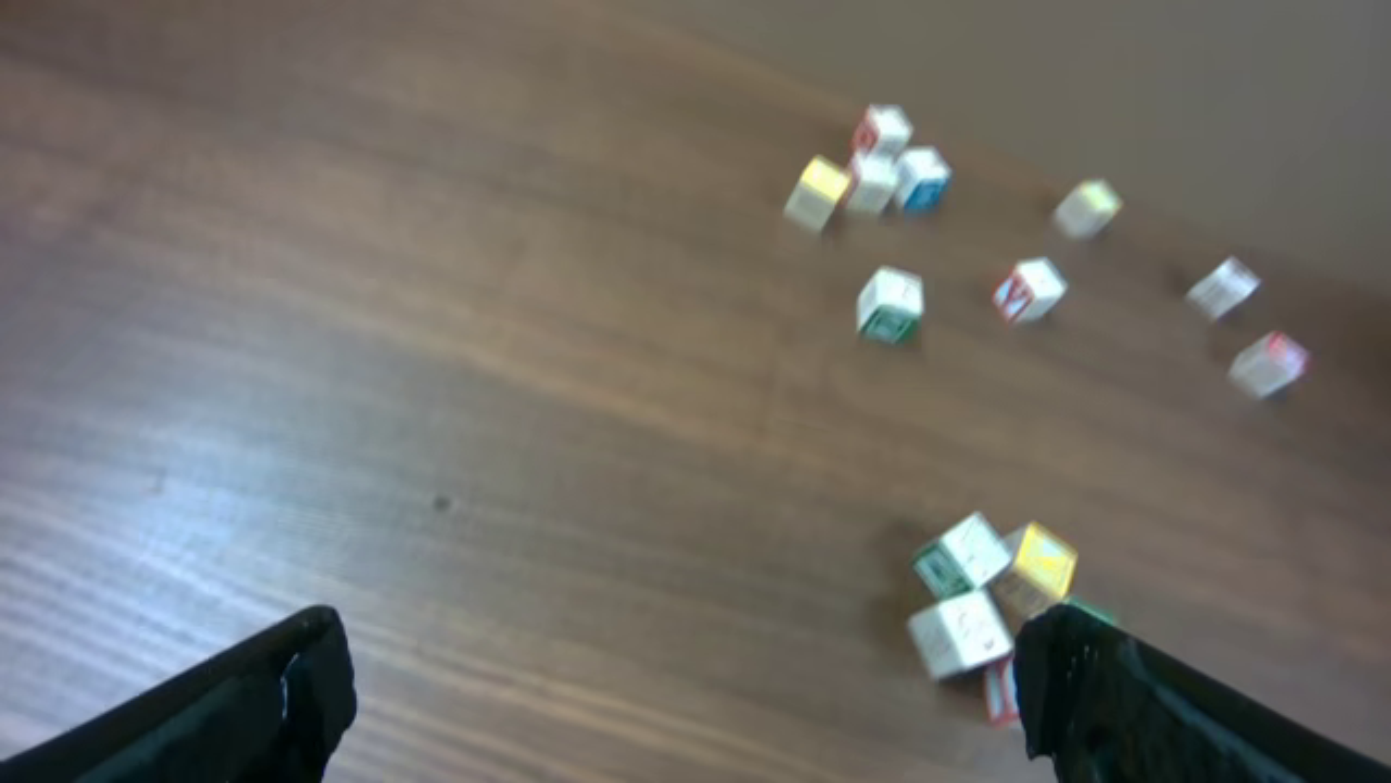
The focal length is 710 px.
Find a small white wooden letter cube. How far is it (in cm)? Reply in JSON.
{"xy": [1031, 290], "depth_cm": 48.1}
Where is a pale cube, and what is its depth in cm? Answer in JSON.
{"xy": [959, 631], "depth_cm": 32.7}
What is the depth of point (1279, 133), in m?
0.567
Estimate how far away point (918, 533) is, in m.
0.386
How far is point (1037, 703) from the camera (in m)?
0.095
